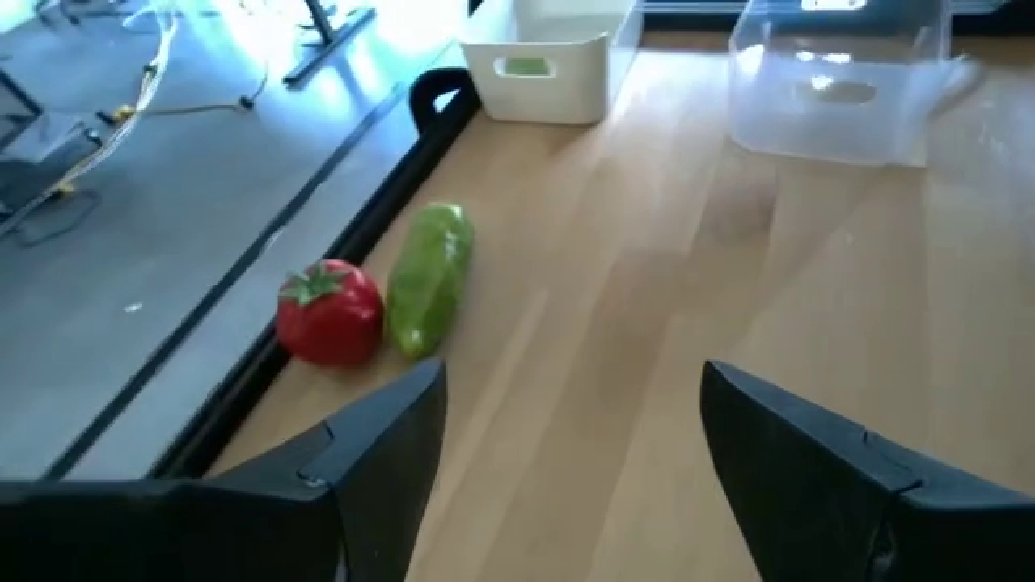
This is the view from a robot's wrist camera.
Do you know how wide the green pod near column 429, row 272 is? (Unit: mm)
47 millimeters
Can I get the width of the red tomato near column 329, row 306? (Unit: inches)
2.4 inches
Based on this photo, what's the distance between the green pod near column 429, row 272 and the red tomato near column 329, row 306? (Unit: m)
0.065 meters
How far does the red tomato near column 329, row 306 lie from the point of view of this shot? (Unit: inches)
12.5 inches
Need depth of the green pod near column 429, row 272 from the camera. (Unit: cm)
34.1 centimeters
